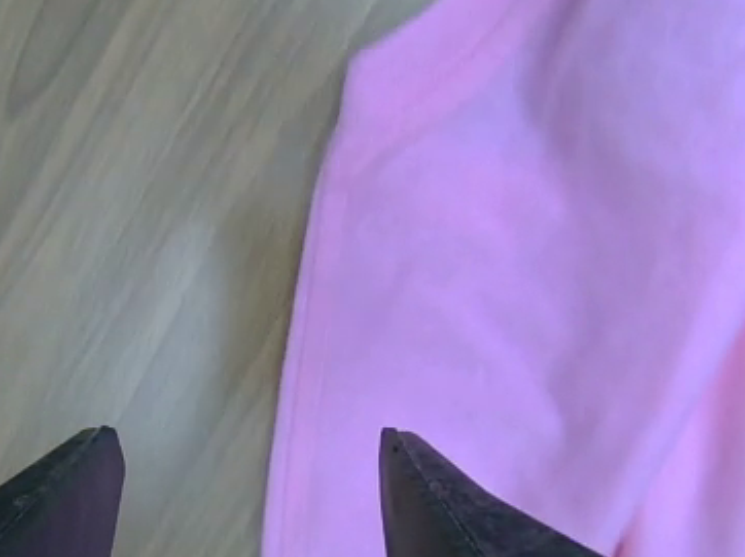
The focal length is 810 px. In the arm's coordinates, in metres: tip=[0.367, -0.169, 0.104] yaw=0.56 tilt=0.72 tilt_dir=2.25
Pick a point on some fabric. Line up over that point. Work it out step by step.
Fabric: at (618, 262)
Going straight down, the gripper lands at: (289, 361)
Gap right in the image ≈ 0.090 m
Gap up in the image ≈ 0.029 m
Image right, in the arm's axes = (cos(yaw), sin(yaw)) = (cos(0.56), sin(0.56)) = (0.847, 0.531)
Image up, in the arm's axes = (-sin(yaw), cos(yaw)) = (-0.531, 0.847)
Move = gap right × image right + gap up × image up = 0.090 × (0.847, 0.531) + 0.029 × (-0.531, 0.847) = (0.061, 0.072) m
Goal = tip + move = (0.367, -0.169) + (0.061, 0.072) = (0.428, -0.097) m
Distance to move = √(0.061² + 0.072²) = 0.094 m
Lined up already (within 0.02 m)? 0.094 ≥ 0.02, so no
